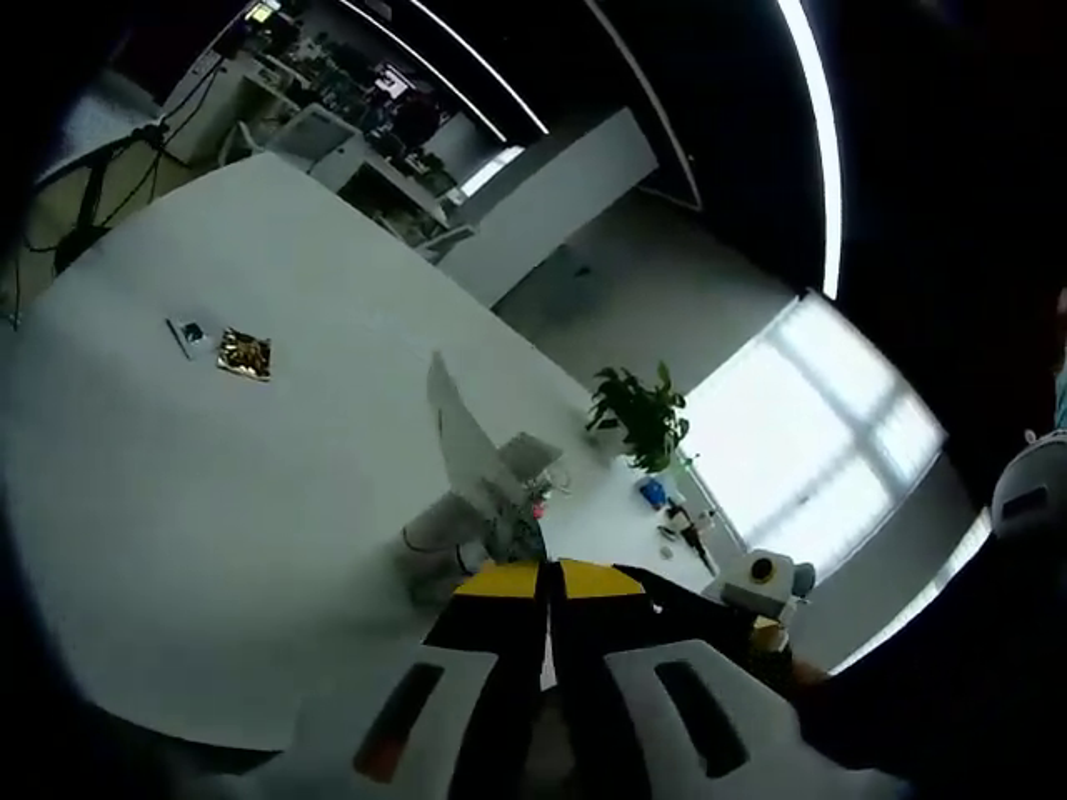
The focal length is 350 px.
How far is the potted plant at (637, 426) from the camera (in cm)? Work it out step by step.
Actual size ≈ 32.9 cm
Endpoints: (631, 374), (643, 468)
Size in the image = √((643 − 631)² + (468 − 374)²) = 95 px
Depth = focal length × actual size / size in the image = 350 × 32.9 / 95 = 121.2 cm
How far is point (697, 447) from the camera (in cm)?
244.5
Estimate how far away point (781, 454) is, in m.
2.048
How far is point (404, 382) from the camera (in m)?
0.519
